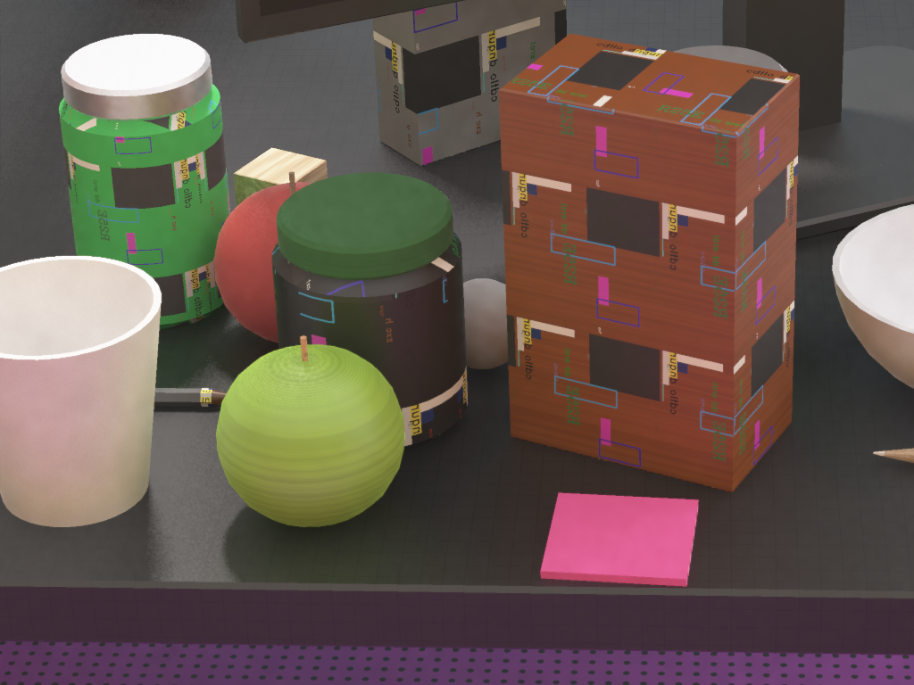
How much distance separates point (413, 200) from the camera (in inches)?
45.25

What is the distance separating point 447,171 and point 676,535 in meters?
0.356

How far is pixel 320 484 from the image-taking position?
3.541 feet

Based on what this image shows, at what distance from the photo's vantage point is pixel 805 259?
130.0 cm

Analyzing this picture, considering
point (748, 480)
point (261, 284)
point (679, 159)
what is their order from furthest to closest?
point (261, 284) > point (748, 480) > point (679, 159)

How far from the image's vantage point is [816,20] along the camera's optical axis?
54.08 inches

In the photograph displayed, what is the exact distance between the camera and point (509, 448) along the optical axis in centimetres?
116.3

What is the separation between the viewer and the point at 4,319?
44.93 inches

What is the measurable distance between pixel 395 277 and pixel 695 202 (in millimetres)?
131

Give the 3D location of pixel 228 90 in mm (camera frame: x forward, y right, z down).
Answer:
(1496, -124, -136)

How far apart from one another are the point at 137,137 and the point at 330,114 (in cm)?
26.5

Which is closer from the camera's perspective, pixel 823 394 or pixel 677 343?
pixel 677 343

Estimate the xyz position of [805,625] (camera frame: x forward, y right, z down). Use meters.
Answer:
(1.070, 0.135, 0.109)

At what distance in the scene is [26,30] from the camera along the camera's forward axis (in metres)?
1.580

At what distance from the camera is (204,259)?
1.252 meters

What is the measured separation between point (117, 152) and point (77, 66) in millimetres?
46

